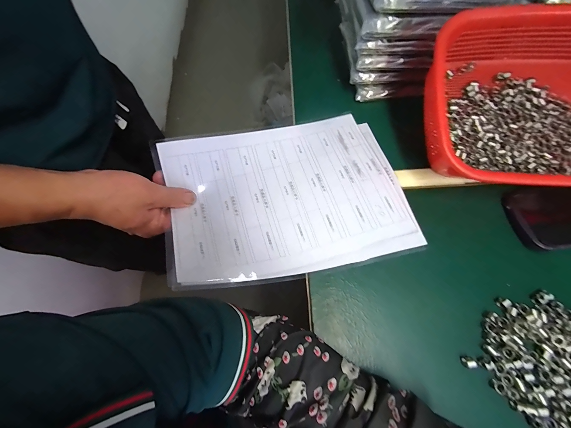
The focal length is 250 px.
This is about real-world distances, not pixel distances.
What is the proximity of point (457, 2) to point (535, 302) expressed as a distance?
0.38 meters

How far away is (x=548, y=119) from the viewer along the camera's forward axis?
0.33m

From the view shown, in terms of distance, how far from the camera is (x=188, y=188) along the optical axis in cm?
32.5

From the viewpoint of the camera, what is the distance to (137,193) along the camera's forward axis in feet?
0.87

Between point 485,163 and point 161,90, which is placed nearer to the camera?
point 485,163

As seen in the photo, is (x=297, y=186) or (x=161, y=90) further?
(x=161, y=90)

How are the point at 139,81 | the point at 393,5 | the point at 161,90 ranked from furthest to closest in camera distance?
1. the point at 161,90
2. the point at 139,81
3. the point at 393,5

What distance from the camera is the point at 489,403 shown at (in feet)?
0.80

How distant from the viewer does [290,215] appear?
0.33m

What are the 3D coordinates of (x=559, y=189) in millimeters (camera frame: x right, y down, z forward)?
(366, -32, 327)

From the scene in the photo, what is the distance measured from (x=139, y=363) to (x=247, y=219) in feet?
0.62

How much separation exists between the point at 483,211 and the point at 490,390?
0.700 ft

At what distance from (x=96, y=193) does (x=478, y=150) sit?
0.45 m

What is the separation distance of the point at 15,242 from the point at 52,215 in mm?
191

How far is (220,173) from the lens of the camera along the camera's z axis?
0.34 meters

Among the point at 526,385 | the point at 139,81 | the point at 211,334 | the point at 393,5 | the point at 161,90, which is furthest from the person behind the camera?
the point at 161,90

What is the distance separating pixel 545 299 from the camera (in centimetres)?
26.9

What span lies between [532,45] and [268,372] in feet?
1.71

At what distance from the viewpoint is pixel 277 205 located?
13.11 inches

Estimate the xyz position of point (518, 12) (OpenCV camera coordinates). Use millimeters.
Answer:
(281, -242, 296)

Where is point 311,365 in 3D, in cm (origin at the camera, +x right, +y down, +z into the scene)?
(2.3, 13.2, 21.4)

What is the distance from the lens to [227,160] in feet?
1.14

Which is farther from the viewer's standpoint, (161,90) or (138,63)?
(161,90)
